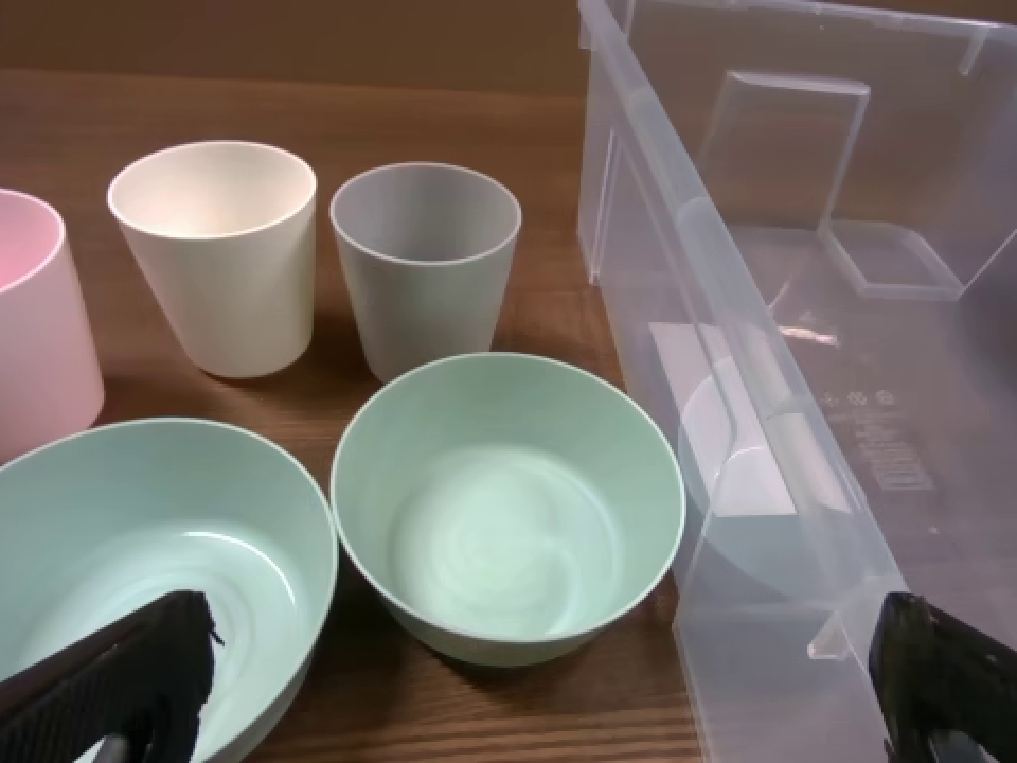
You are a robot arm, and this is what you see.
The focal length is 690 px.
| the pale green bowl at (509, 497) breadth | 4 in |
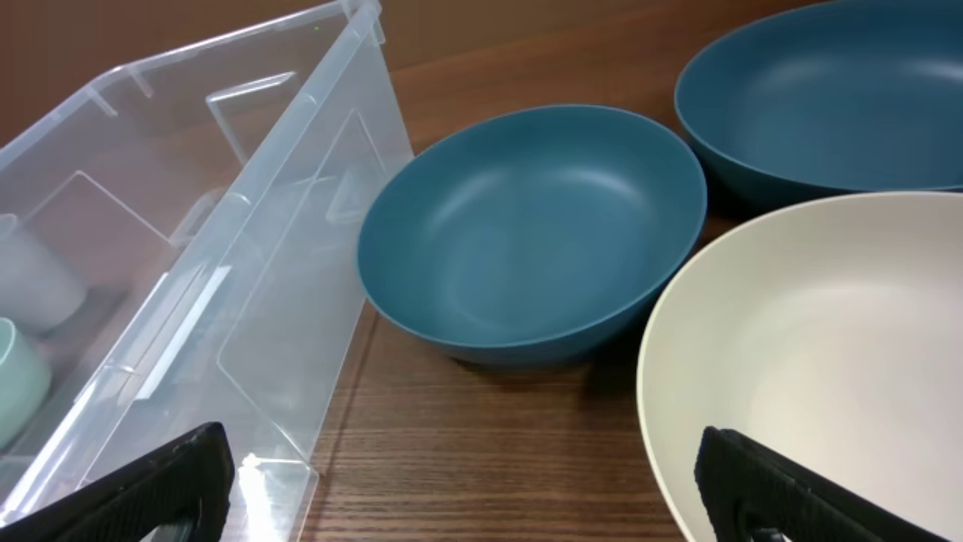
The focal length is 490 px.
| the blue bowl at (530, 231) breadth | 8 in |
